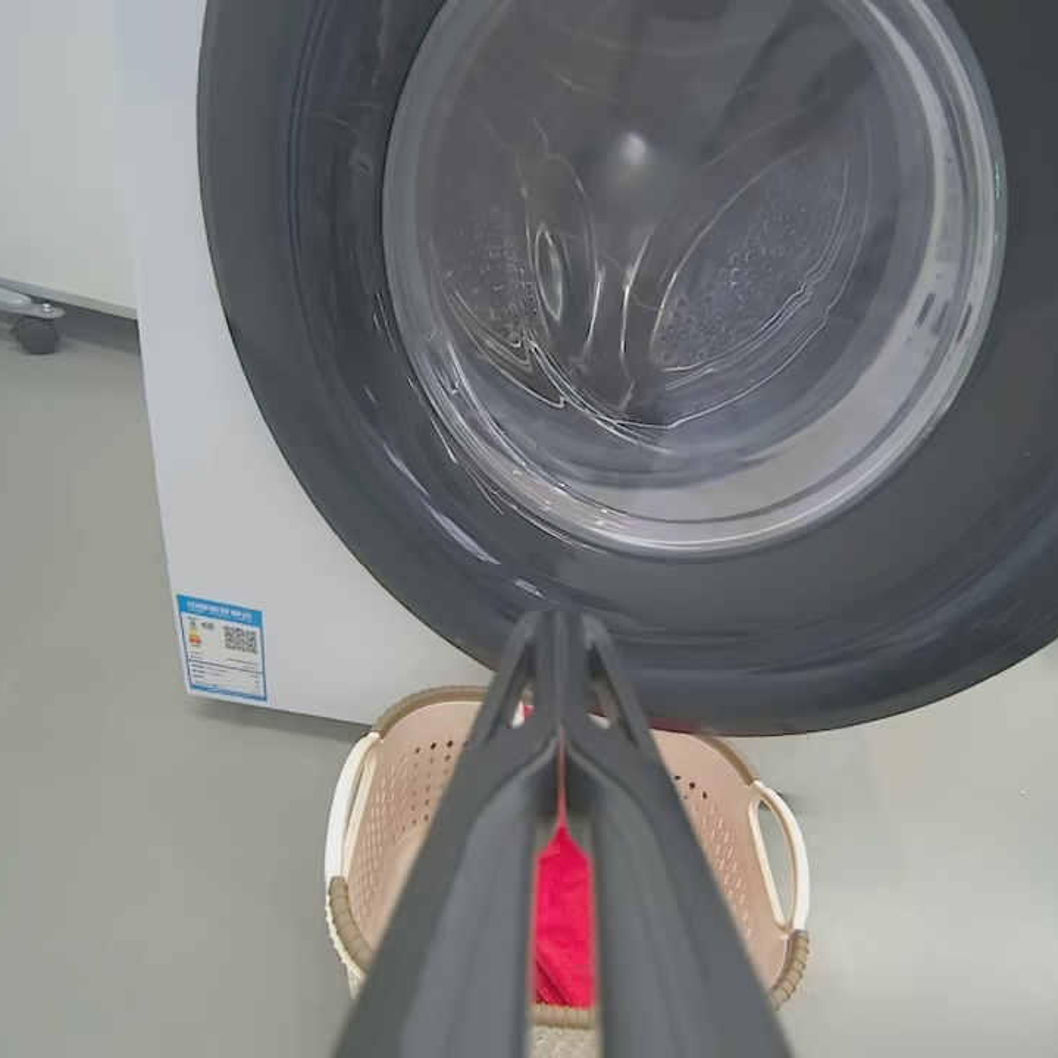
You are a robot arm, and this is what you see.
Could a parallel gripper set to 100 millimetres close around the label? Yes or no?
yes

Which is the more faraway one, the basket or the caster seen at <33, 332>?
the caster

